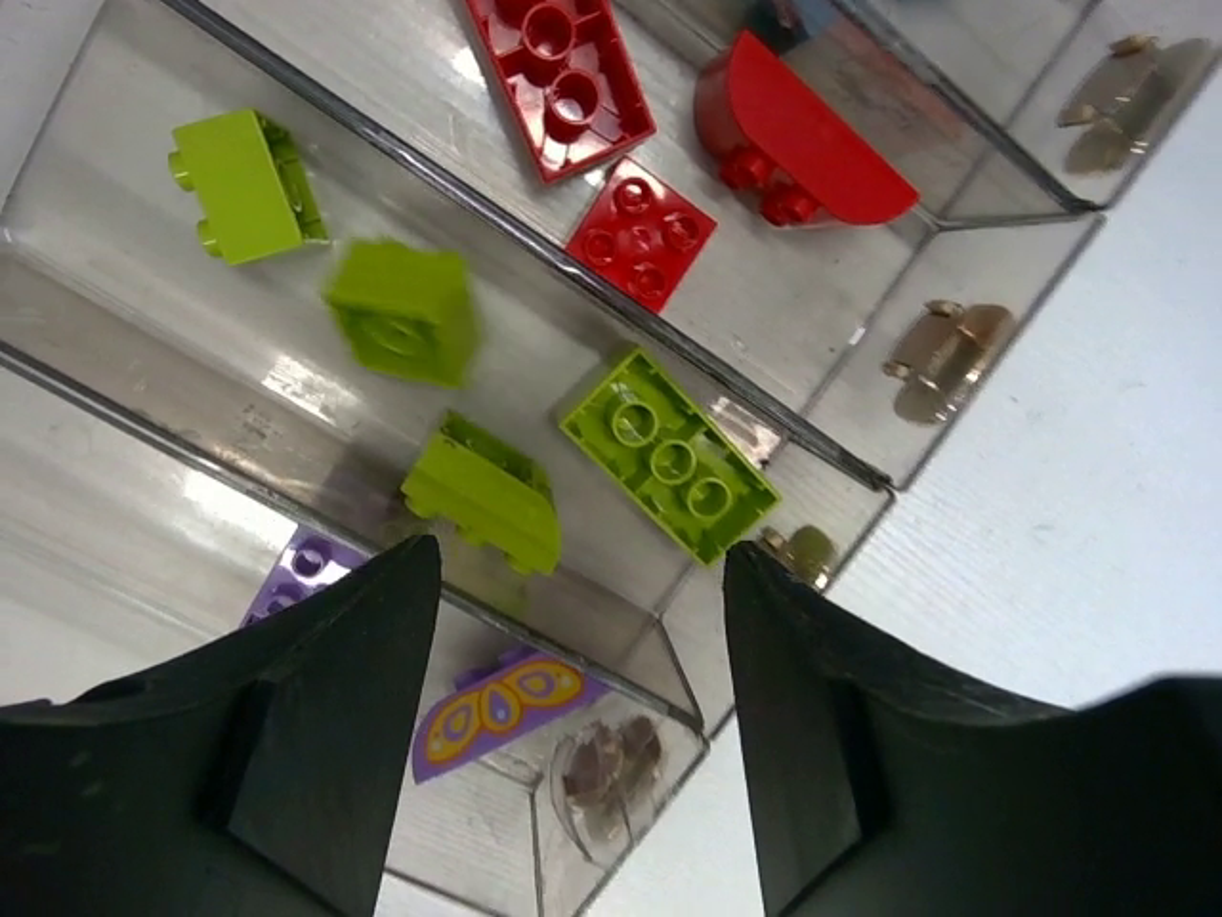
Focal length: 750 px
| camera range to the square lime brick near <396, 297> | 18.6 cm |
| the square lime brick near <396, 297> width, estimated | 4.2 cm |
| sensor-to-lego near <239, 163> distance | 17.3 cm |
| the lego near <239, 163> to the square lime brick near <396, 297> dist | 4.6 cm |
